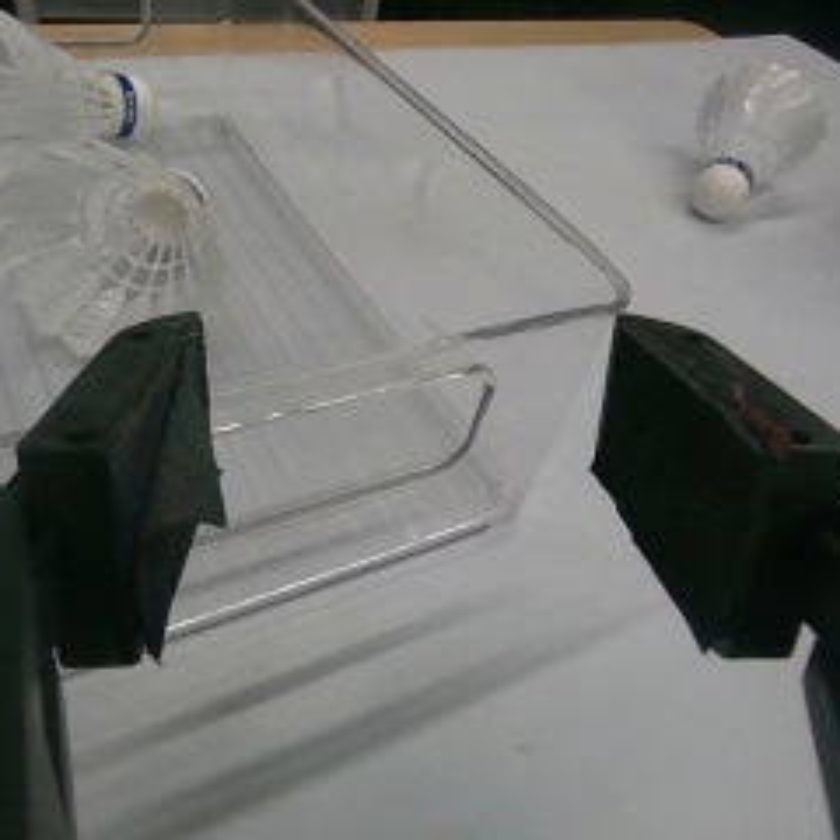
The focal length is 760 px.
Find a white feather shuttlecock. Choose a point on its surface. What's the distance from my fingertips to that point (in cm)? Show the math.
Where the fingertips would meet: pixel (405, 387), depth: about 10.8 cm
White feather shuttlecock: pixel (99, 218), depth: about 24.2 cm
Forward = object depth - fingertip depth = 24.2 - 10.8 = 13.4 cm
Right of the fingertips: about -9.2 cm
Down from the fingertips: about -6.0 cm
Distance = sqrt(forward^2 + right^2 + down^2) = sqrt(13.4^2 + (-9.2)^2 + (-6.0)^2) = 17.3 cm
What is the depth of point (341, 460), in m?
0.155
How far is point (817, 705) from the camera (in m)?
0.076
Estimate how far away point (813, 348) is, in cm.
30.9
